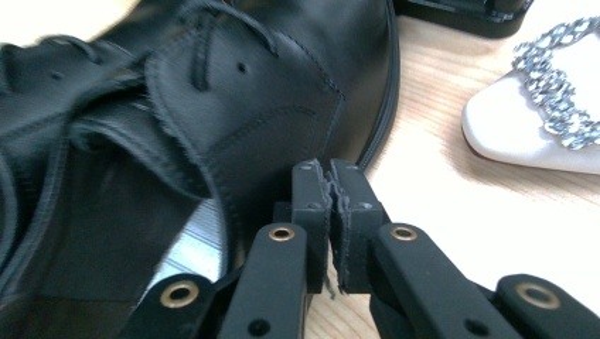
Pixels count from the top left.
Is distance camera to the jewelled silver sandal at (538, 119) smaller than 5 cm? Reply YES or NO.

NO

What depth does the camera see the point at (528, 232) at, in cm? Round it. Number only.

14

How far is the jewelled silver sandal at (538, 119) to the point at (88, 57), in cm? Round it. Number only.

20

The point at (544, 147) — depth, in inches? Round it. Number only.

5

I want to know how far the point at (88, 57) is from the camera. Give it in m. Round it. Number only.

0.15

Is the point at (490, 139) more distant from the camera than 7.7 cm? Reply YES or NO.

YES

